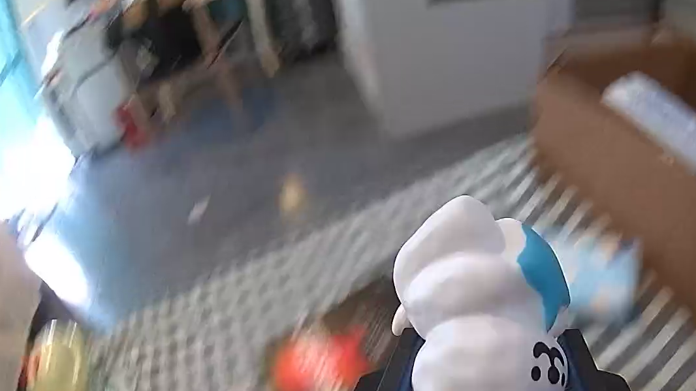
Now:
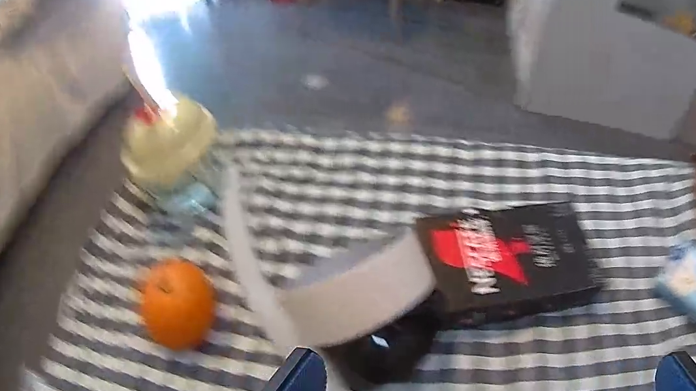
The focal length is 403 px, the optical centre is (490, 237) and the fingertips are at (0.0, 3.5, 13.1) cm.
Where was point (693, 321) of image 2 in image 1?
[581, 317]
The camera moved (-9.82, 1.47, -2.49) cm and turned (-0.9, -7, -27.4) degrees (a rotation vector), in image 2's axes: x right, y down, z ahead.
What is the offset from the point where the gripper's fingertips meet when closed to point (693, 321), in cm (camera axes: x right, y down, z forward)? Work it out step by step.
Match in image 1: (581, 317)
Lens distortion: too large to triangulate
Depth ~ 28.0 cm
Right of the camera ~ 15.9 cm
Down from the camera ~ 6.5 cm
Offset = (right, down, depth) - fingertips = (15.9, 6.5, 28.0) - (0.0, 3.5, 13.1) = (15.9, 3.0, 14.9) cm
Is that point where the fingertips would close? no
